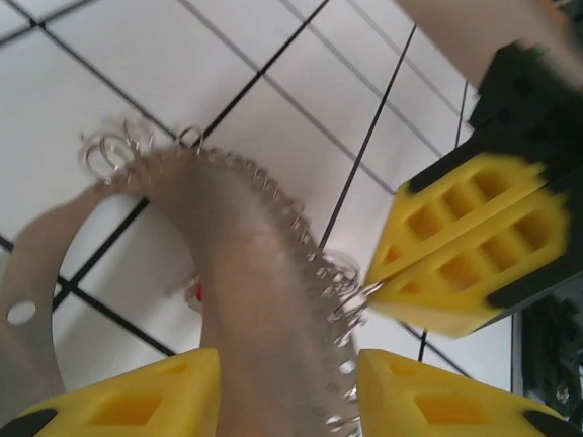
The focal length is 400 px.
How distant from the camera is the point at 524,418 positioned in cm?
6.3

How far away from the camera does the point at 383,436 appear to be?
0.240ft

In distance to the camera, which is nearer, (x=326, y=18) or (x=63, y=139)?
(x=63, y=139)

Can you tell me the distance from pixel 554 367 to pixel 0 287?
1.337 feet

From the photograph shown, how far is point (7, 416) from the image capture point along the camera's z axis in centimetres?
13.7

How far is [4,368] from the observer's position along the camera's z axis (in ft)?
0.464

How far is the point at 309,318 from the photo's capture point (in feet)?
0.461

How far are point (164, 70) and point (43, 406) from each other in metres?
0.218

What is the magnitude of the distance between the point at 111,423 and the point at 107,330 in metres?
0.109

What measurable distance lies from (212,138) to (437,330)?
0.554ft

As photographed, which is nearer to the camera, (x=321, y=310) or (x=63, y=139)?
(x=321, y=310)

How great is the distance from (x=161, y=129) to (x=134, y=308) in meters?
0.101

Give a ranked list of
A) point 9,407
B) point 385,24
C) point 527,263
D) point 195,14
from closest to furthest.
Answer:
point 527,263 < point 9,407 < point 195,14 < point 385,24

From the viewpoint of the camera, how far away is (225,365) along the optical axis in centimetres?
13.7

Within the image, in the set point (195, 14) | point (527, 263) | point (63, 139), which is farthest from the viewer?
point (195, 14)

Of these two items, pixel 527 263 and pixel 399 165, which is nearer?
pixel 527 263

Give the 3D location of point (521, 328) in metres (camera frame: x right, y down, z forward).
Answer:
(0.206, 0.098, 0.359)

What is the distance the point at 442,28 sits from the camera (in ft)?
1.796

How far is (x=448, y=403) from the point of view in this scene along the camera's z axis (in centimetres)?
7.2

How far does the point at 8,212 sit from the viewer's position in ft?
0.537

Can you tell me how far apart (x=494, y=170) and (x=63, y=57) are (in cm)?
21.2

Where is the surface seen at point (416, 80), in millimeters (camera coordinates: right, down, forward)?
(137, -152, 442)

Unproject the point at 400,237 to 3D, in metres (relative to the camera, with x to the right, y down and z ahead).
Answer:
(0.035, 0.006, 0.131)
